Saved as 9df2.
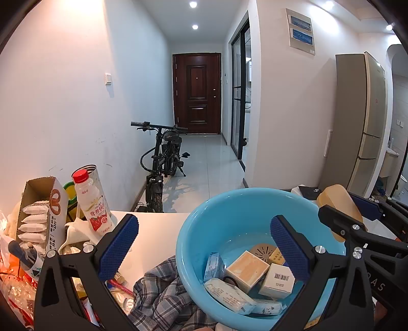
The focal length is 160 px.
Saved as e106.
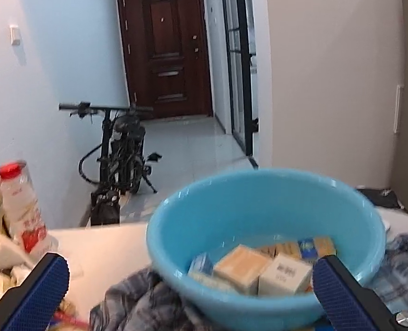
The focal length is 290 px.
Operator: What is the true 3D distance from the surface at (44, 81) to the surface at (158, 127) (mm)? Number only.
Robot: 2522
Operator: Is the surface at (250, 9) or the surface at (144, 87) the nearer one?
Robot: surface at (250, 9)
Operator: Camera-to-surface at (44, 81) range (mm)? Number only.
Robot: 1379
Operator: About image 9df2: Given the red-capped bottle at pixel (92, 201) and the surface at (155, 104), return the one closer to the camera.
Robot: red-capped bottle at pixel (92, 201)
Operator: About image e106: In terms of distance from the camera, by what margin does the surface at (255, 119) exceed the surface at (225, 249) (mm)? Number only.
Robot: 2218
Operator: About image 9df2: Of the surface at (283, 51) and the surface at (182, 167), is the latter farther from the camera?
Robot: yes
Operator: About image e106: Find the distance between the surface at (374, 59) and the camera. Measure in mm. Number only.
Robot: 1473
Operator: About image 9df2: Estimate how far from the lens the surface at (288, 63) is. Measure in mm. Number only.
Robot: 1027
